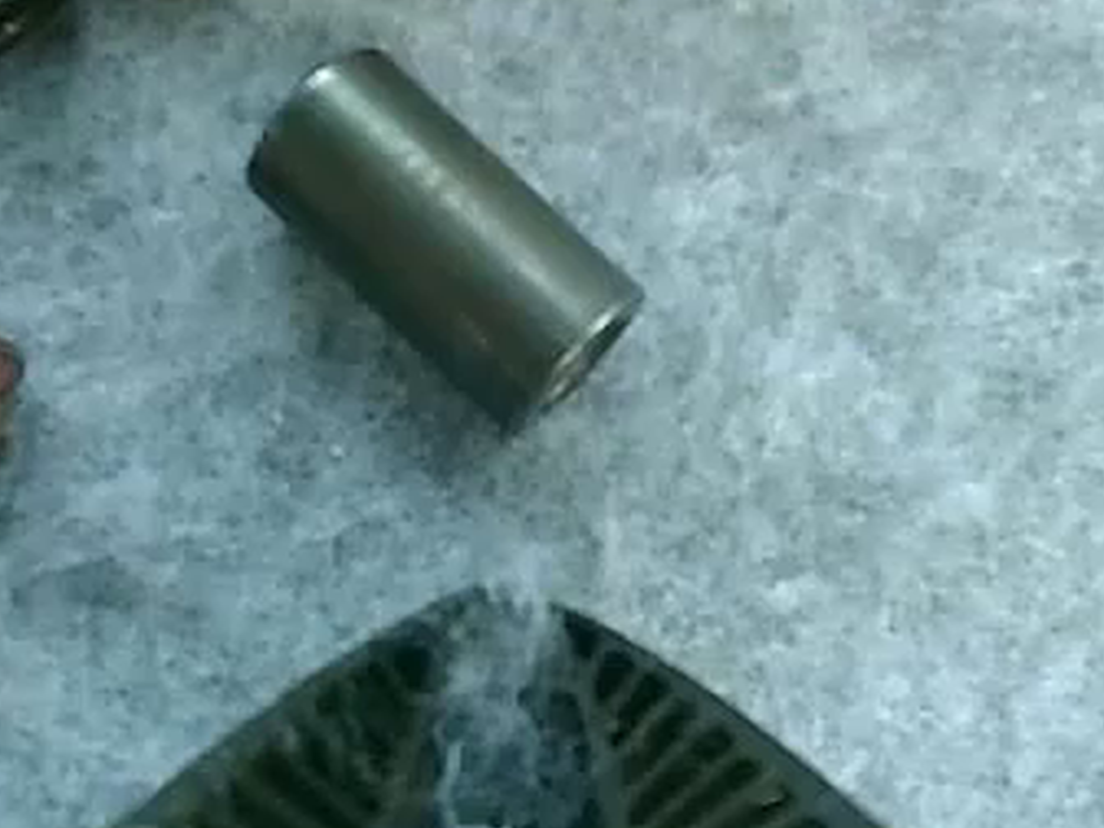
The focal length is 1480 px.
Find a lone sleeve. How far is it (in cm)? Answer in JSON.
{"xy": [438, 241], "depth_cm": 12.7}
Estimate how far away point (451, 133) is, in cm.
13.1
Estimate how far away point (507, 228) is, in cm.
12.7
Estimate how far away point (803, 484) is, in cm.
14.1
